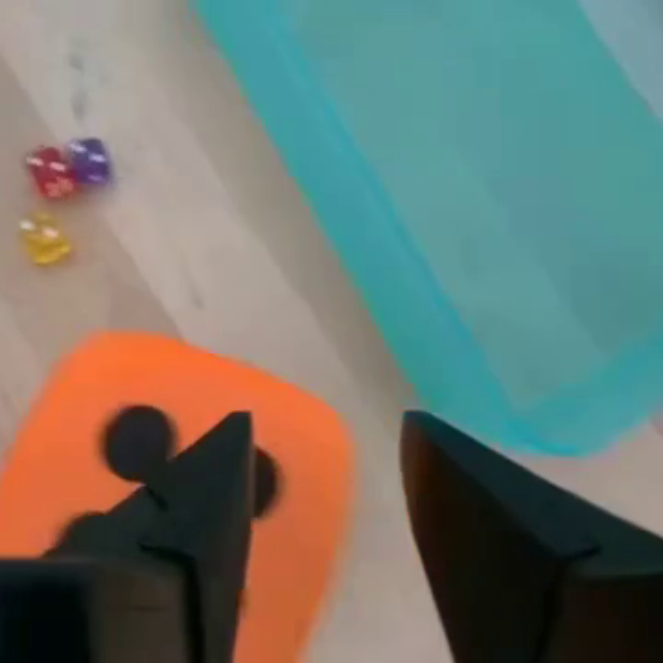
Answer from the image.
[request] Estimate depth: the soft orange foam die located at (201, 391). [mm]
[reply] Approximately 144 mm.
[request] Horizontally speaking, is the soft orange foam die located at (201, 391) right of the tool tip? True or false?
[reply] False.
